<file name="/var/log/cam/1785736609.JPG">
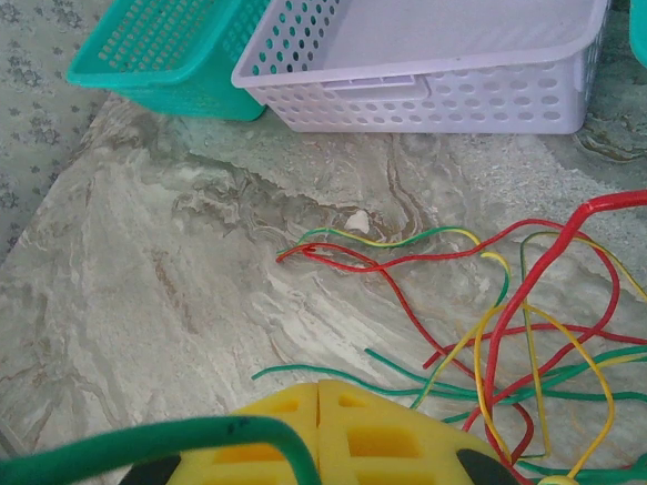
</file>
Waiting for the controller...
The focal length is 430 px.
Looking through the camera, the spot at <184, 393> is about 13 in away.
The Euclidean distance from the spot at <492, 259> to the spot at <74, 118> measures 27 in.
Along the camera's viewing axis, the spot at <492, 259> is 11 in out.
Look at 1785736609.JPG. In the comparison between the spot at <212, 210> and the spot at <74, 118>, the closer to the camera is the spot at <212, 210>.
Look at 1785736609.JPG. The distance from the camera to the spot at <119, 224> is 19 in.
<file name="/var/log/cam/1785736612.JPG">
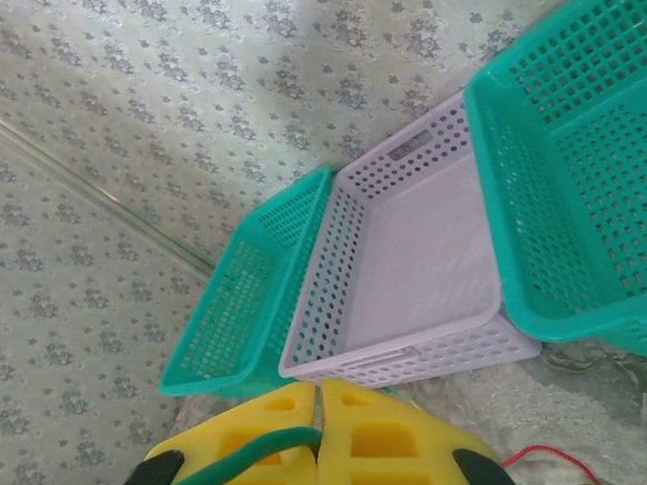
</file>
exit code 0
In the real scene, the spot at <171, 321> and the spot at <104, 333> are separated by 5 in, point to point.
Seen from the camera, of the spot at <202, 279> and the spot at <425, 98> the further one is the spot at <202, 279>.
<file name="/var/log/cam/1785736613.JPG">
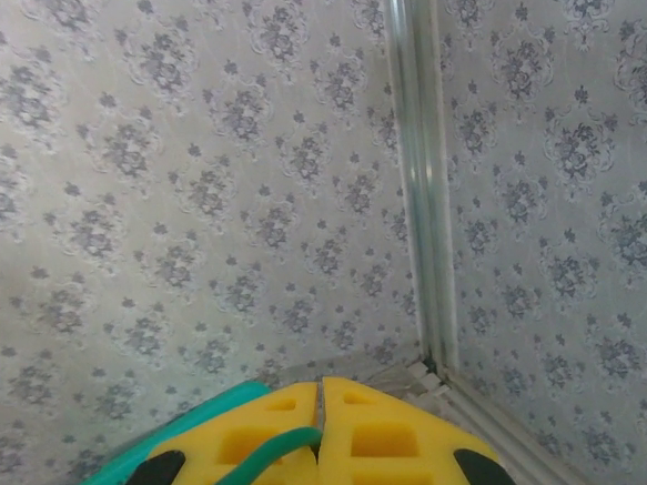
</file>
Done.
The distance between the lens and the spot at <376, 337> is 25 in.
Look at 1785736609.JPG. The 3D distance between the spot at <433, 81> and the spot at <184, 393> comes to 11 in.
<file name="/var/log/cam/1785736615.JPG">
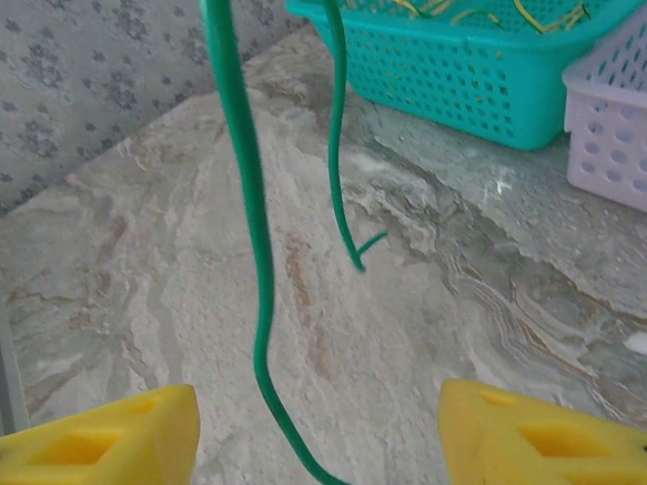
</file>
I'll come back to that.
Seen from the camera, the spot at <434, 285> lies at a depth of 11 in.
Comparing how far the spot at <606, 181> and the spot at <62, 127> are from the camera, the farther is the spot at <62, 127>.
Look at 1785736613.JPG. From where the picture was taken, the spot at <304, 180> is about 19 in away.
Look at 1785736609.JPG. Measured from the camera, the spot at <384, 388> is 10 in away.
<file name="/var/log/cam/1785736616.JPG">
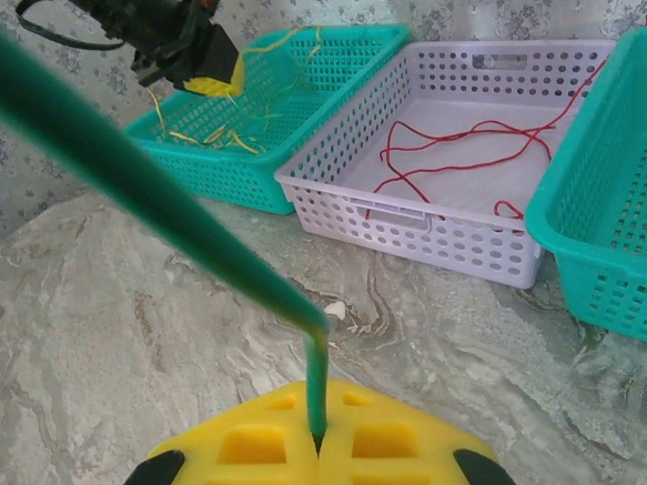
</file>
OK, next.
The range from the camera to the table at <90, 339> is 17 in.
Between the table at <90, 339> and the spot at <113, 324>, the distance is 1 in.
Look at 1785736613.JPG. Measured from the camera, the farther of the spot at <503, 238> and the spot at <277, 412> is the spot at <503, 238>.
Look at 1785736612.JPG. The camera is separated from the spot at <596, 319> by 9 in.
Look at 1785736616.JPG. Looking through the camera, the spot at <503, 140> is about 21 in away.
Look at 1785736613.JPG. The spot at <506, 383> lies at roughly 23 in from the camera.
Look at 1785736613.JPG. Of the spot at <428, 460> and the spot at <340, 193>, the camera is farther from the spot at <340, 193>.
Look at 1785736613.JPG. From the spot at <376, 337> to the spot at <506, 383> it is 7 in.
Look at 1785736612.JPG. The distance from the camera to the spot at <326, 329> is 21 in.
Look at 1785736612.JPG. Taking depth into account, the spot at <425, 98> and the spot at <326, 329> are 12 in apart.
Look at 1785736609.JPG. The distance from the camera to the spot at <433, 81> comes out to 10 in.
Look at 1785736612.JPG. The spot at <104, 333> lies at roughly 31 in from the camera.
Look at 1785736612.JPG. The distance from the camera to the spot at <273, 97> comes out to 24 in.
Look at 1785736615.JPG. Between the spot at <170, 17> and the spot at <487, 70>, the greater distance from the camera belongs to the spot at <170, 17>.
